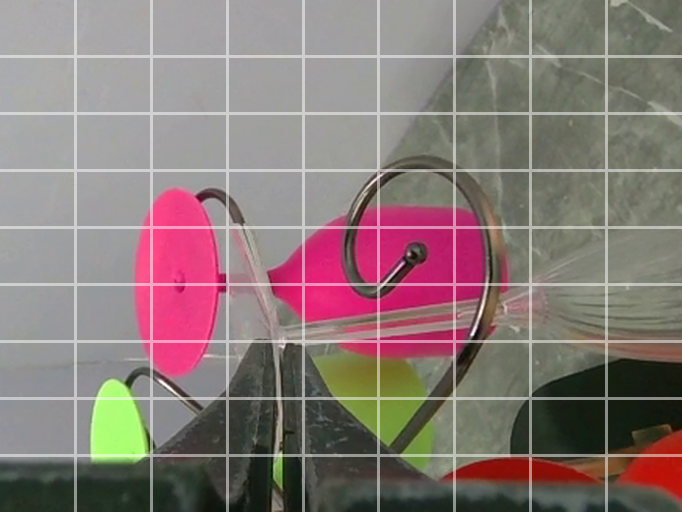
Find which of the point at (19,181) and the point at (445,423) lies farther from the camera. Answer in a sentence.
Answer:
Of the pair the point at (19,181) and the point at (445,423), the one farther out is the point at (445,423).
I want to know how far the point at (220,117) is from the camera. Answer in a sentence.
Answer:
In this image, the depth of the point at (220,117) is roughly 19.8 in.
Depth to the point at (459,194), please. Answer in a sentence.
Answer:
The depth at the point at (459,194) is 22.0 in.
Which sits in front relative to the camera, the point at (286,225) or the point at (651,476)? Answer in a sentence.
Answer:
Weighing the point at (286,225) against the point at (651,476) for camera distance, the nearer is the point at (651,476).
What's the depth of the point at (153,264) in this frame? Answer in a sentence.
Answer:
The point at (153,264) sits 10.1 in from the camera.
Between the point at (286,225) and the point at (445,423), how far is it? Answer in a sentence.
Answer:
A string stretched from the point at (445,423) to the point at (286,225) would measure 9.9 in.
